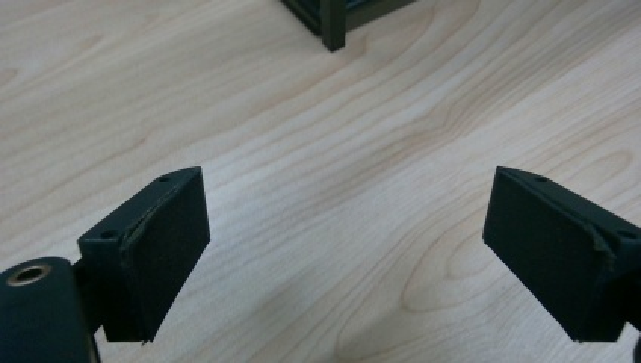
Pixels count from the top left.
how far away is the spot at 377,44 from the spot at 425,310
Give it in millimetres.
Looks like 148 millimetres.
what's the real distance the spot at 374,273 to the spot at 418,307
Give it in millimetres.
My estimate is 19 millimetres.
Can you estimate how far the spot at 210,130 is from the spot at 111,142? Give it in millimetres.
About 47 millimetres apart.
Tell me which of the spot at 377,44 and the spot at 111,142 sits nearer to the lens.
The spot at 111,142, I think.
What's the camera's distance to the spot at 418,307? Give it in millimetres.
114 millimetres.
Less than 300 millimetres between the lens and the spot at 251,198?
Yes.
